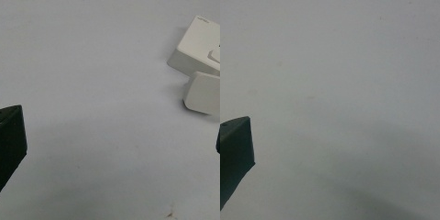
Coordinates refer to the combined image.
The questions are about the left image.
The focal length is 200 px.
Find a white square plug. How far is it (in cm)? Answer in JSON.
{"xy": [208, 92], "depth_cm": 18.2}
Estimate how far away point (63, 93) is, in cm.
18.7
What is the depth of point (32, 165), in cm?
14.9
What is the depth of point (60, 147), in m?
0.160
